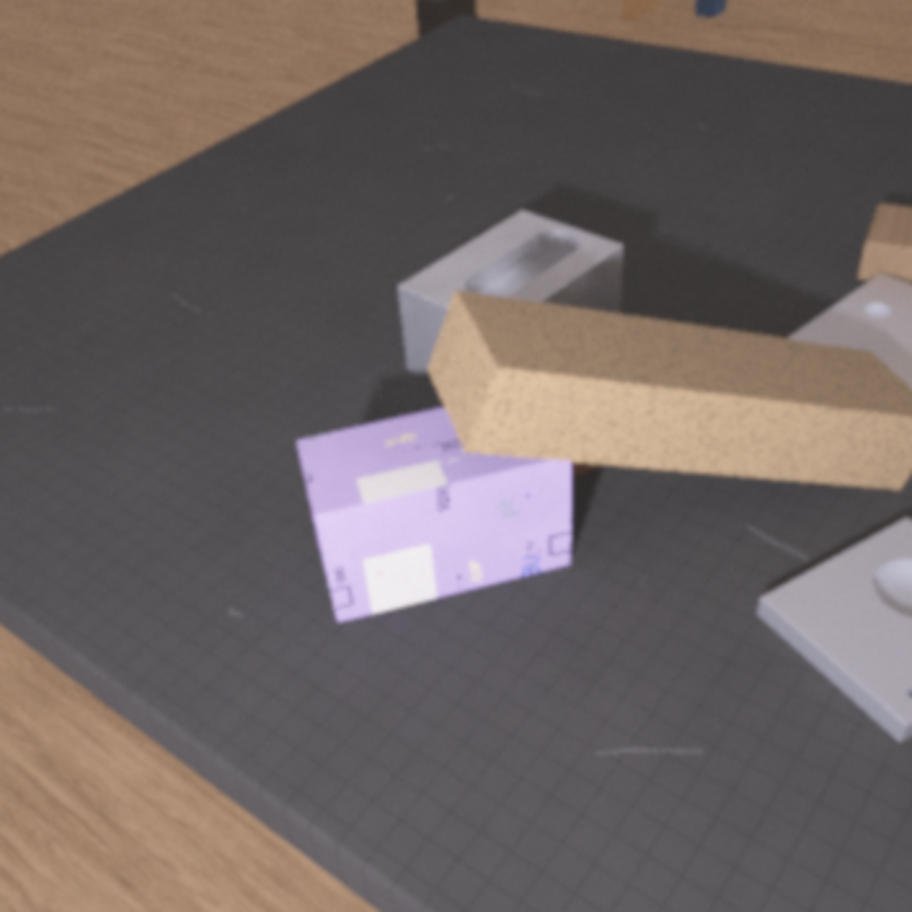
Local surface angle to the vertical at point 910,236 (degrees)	88
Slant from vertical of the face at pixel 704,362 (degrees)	68
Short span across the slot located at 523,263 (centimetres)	2.8
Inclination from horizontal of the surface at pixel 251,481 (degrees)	0
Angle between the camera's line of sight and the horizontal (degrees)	40
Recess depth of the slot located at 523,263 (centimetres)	1.2
